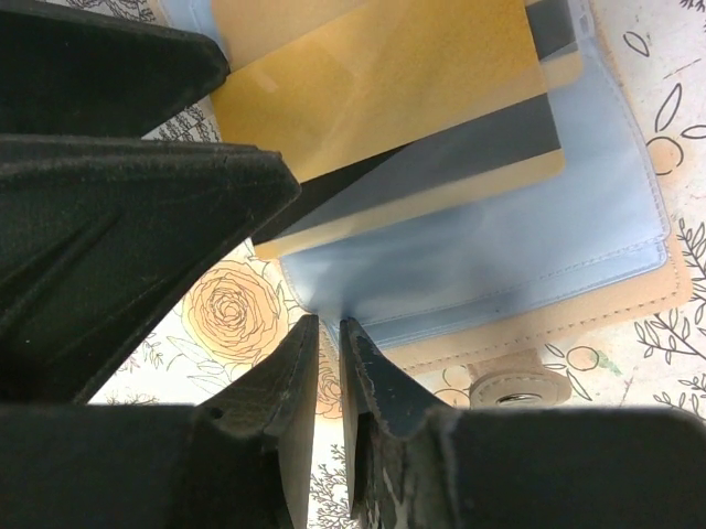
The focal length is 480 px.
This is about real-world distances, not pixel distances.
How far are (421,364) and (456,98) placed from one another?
0.08m

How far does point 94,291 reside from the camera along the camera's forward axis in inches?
3.54

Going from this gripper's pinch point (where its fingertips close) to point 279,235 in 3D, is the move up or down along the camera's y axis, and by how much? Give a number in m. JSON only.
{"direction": "up", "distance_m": 0.029}

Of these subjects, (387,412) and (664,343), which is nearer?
(387,412)

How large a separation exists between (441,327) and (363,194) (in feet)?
0.15

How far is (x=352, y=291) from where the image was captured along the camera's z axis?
0.488 ft

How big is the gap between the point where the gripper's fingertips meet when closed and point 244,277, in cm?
3.5

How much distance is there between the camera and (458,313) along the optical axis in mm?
144

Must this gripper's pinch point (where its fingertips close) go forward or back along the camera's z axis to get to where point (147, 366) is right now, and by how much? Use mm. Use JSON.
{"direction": "forward", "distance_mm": 34}

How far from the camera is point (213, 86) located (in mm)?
135

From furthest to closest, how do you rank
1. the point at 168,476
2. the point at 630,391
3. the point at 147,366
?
the point at 147,366 > the point at 630,391 > the point at 168,476

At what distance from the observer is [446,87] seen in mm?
121

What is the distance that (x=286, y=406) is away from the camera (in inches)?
3.09

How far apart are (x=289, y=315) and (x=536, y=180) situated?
0.09m

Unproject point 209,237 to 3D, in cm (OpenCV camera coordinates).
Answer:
(-2.9, -0.6, 9.6)

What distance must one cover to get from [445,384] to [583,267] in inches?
2.15

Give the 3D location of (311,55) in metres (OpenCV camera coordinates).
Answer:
(-0.011, -0.056, 0.127)

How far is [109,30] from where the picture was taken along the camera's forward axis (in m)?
0.11

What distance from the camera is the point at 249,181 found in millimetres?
92

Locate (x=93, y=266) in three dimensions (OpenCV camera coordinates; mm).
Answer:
(-48, 0, 86)

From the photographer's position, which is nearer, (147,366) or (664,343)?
(664,343)

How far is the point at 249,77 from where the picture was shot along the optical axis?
133mm

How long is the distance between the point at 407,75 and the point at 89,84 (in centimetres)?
8.2

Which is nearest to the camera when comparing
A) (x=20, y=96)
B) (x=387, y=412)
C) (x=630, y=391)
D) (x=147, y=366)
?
(x=387, y=412)

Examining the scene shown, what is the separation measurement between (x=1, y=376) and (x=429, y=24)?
12.2cm

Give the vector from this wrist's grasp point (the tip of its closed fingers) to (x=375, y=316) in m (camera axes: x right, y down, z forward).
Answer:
(0.015, -0.004, 0.001)

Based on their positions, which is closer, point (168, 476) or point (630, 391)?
point (168, 476)
